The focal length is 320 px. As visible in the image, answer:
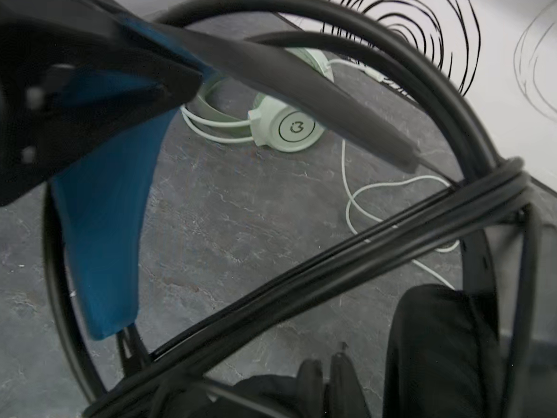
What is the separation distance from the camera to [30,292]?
0.349 meters

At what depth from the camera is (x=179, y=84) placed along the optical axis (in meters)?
0.134

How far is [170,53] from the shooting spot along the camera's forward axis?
4.77 inches

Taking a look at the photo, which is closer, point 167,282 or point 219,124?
point 167,282

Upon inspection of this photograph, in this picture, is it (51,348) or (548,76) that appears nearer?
(51,348)

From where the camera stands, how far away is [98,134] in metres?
0.125

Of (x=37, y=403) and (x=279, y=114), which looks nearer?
(x=37, y=403)

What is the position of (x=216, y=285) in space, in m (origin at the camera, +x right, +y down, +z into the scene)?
(-0.064, 0.077, 0.363)

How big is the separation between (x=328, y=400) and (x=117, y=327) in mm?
109

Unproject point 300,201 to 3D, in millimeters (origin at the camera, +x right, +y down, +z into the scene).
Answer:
(32, -10, 426)

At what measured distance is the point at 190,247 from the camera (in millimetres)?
383

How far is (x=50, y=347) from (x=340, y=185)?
34.9 cm

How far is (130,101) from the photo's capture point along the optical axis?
12.9cm

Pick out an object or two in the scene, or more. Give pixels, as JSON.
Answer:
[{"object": "black headset", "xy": [440, 365]}]

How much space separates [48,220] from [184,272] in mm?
237

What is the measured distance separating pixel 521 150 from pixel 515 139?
0.071ft

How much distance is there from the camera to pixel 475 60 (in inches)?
18.96

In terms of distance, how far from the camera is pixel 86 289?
0.144 meters
